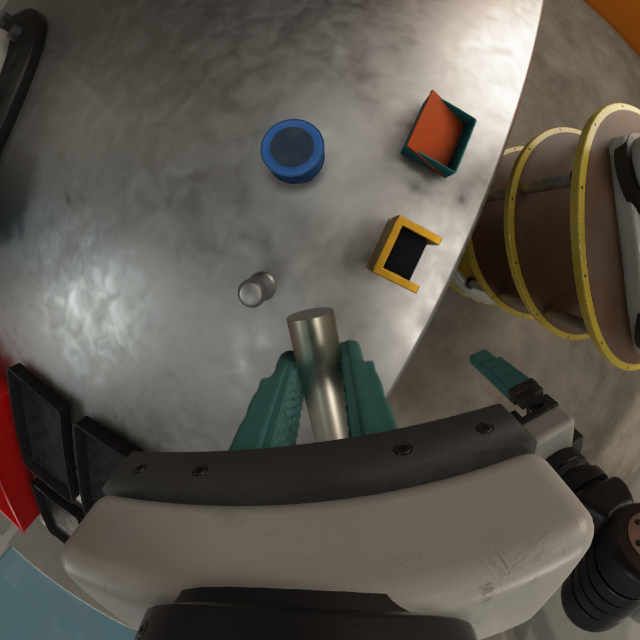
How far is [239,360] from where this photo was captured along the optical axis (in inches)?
23.46

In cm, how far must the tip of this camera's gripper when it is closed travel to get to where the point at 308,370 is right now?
2.6

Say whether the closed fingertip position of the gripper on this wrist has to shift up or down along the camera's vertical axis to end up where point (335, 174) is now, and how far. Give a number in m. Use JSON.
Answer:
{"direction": "up", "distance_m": 0.290}

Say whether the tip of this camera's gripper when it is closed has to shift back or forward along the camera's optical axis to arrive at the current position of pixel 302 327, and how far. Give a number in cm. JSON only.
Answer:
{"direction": "back", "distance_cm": 3.2}

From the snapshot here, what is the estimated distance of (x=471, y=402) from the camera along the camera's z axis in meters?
1.40

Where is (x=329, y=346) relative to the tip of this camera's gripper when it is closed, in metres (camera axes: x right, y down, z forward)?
(0.004, -0.013, -0.028)

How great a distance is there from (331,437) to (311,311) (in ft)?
0.24

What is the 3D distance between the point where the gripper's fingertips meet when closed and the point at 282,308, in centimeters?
39.2

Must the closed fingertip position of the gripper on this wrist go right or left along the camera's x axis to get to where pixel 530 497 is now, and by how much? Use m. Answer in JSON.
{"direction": "right", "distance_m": 0.036}

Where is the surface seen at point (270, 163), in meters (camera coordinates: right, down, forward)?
(-0.081, -0.256, 0.444)

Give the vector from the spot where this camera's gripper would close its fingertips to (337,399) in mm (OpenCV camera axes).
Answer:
(8, 17, -21)

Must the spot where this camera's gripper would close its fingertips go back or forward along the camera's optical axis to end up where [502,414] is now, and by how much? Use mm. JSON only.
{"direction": "back", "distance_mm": 120}

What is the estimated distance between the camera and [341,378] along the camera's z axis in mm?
164

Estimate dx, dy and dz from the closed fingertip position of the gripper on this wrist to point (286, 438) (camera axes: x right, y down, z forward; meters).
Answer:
(-0.015, 0.020, -0.071)

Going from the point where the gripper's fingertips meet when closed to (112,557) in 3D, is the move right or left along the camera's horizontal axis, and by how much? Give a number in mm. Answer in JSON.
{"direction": "left", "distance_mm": 42}

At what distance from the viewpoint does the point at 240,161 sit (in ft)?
1.63

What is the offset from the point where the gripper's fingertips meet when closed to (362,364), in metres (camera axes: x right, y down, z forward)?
(0.019, -0.006, -0.044)

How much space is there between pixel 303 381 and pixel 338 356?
0.079ft

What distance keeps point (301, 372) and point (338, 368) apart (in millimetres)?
20

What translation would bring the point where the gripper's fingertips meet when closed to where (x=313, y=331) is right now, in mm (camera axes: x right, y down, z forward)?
(-5, -21, -32)
